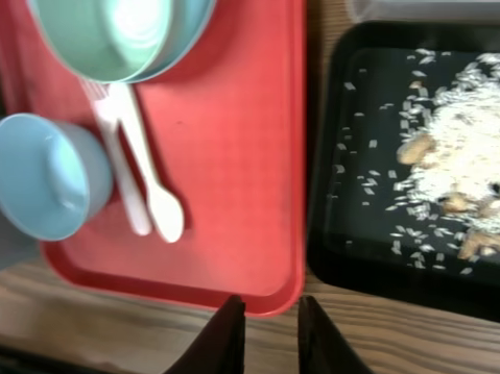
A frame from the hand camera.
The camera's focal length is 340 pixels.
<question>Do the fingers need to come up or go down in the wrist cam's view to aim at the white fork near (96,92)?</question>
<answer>Up.</answer>
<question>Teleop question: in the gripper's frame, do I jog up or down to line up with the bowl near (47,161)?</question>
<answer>Down.</answer>
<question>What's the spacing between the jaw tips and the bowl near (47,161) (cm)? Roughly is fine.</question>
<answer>36 centimeters.</answer>
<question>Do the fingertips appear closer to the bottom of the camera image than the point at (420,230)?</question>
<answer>Yes.</answer>
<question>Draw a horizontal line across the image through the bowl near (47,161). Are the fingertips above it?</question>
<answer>No.</answer>
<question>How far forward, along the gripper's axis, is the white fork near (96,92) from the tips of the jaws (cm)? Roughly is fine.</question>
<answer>25 centimeters.</answer>
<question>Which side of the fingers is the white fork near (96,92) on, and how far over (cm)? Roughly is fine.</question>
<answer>16 centimeters to the left.</answer>
